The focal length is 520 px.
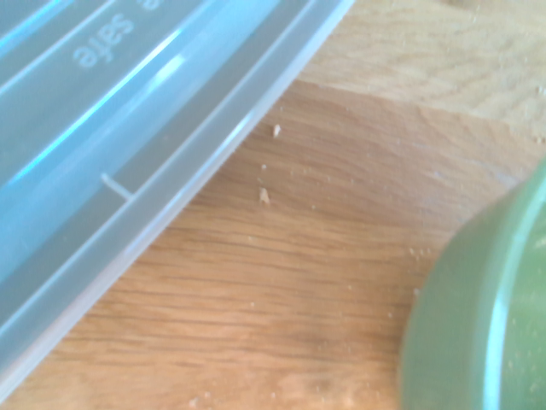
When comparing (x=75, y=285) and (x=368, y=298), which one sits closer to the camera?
(x=75, y=285)

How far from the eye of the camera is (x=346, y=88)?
184 millimetres

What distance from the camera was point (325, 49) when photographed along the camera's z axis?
0.18 m

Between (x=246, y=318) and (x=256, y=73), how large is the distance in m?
0.07

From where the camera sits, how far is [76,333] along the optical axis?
0.14m

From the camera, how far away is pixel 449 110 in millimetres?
199

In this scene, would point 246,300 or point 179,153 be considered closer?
point 179,153

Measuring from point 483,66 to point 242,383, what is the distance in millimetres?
156

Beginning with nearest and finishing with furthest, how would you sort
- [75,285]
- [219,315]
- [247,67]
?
[75,285] → [247,67] → [219,315]

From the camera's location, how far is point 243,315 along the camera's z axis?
152 mm

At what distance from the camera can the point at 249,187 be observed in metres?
0.16

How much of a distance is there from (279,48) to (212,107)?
2.2cm

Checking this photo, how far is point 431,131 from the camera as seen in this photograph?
193 mm

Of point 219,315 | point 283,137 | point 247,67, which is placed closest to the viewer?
point 247,67

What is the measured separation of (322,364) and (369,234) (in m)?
0.04

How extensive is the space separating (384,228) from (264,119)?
0.06 m

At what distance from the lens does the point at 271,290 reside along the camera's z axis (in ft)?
0.51

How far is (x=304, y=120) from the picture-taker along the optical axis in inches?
6.86

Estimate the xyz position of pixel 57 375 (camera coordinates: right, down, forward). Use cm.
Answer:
(-5.5, 4.4, 13.2)

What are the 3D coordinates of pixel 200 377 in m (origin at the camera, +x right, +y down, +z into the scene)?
(-0.021, 0.049, 0.144)

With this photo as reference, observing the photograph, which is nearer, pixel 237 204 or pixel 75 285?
pixel 75 285

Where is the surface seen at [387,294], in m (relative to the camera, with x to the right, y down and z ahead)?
(0.037, 0.031, 0.170)

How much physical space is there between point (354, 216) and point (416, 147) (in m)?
0.04
